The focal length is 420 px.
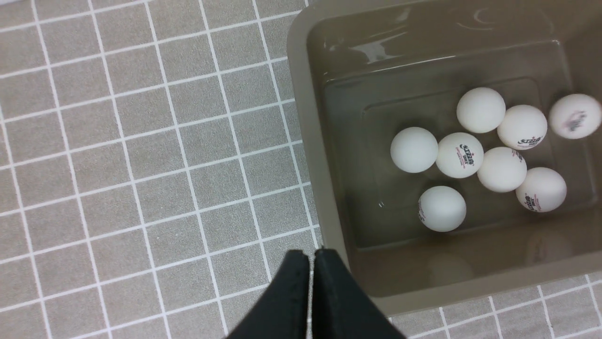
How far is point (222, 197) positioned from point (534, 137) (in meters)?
0.28

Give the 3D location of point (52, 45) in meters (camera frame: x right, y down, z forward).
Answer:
(-0.223, -0.115, 0.378)

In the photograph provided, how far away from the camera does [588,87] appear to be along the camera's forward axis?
401 mm

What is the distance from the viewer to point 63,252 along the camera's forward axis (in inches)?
14.39

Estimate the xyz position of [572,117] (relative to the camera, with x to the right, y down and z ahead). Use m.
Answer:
(0.236, -0.051, 0.375)

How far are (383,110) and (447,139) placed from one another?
0.209 feet

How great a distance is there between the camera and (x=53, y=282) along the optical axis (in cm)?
36.3

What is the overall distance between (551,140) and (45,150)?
0.47 metres

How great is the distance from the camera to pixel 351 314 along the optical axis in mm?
82

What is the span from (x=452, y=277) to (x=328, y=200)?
0.11 meters

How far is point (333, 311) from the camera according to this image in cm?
8.4

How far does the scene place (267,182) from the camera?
15.14 inches

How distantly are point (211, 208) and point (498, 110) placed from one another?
0.26m

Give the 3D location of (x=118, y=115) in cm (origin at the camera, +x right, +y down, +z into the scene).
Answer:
(-16.4, -5.2, 37.8)

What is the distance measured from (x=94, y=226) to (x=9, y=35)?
18.7 cm

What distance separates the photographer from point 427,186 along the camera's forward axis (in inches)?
15.57

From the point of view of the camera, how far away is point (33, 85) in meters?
0.38

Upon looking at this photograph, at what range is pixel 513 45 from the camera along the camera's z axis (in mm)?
414
